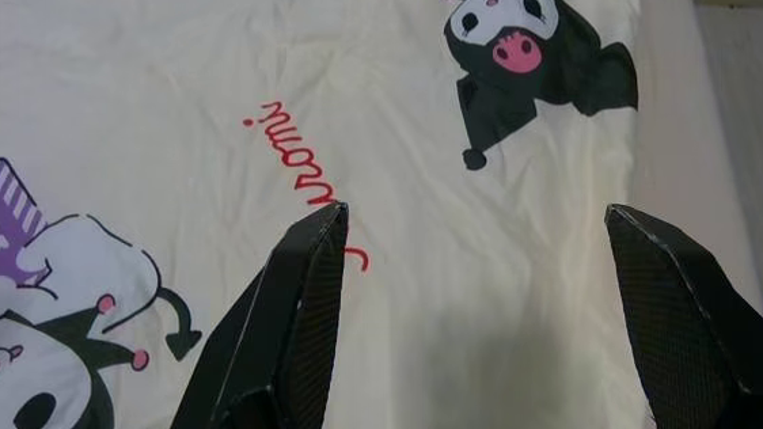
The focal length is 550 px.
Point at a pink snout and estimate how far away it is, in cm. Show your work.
Position in the image: (516, 52)
Endpoints: (493, 52), (541, 52)
Span in the image = 541 - 493 = 48 px
Actual span ~ 4.0 cm
Depth = focal length * actual span / span in the image = 550 * 4.0 / 48 = 45.8 cm
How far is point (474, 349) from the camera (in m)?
0.337
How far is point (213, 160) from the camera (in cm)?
38.2
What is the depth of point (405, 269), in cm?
35.8
